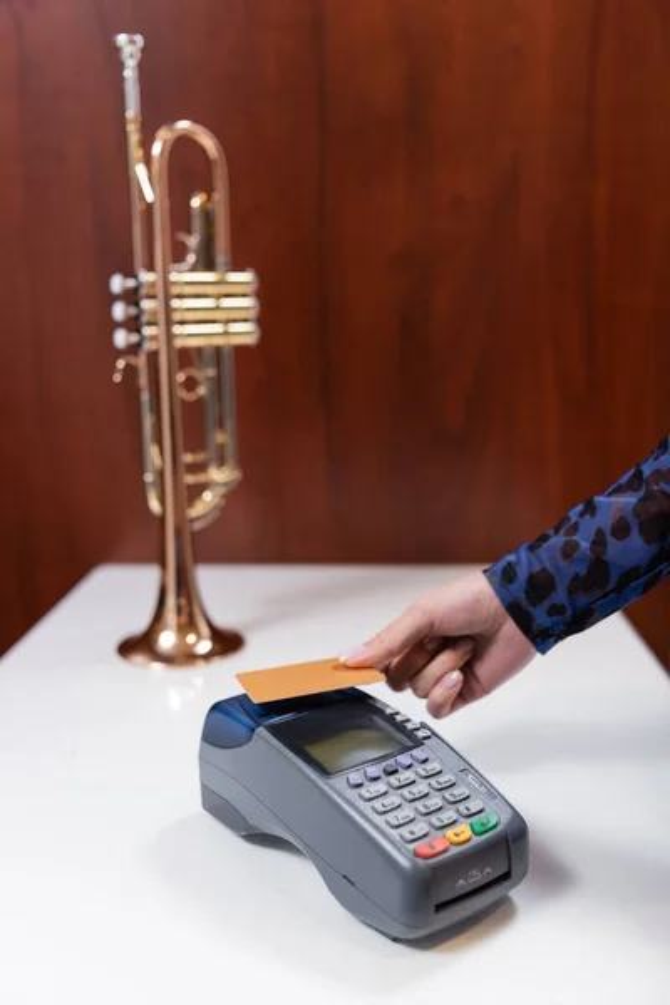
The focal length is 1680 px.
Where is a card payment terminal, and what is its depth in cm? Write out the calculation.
Pixel: (364, 806)
Opposite edges: (206, 722), (518, 883)
Span in pixels = sqrt((518 - 206)**2 + (883 - 722)**2) = 351 px
Real span ~ 18.2 cm
Depth = focal length * real span / span in pixels = 1680 * 18.2 / 351 = 87.1 cm
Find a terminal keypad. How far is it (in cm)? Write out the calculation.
Pixel: (422, 803)
Opposite edges: (352, 771), (486, 834)
Span in pixels = sqrt((486 - 352)**2 + (834 - 771)**2) = 148 px
Real span ~ 7.6 cm
Depth = focal length * real span / span in pixels = 1680 * 7.6 / 148 = 86.3 cm
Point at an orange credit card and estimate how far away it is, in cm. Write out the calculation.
Pixel: (304, 680)
Opposite edges: (242, 685), (382, 674)
Span in pixels = sqrt((382 - 242)**2 + (685 - 674)**2) = 140 px
Real span ~ 8.0 cm
Depth = focal length * real span / span in pixels = 1680 * 8.0 / 140 = 96.0 cm
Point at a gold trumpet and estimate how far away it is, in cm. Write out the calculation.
Pixel: (175, 382)
Opposite edges: (139, 36), (190, 664)
Span in pixels = sqrt((190 - 139)**2 + (664 - 36)**2) = 630 px
Real span ~ 47.2 cm
Depth = focal length * real span / span in pixels = 1680 * 47.2 / 630 = 125.9 cm
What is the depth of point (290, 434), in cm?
147.1
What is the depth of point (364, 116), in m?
1.393
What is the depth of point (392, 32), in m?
1.375
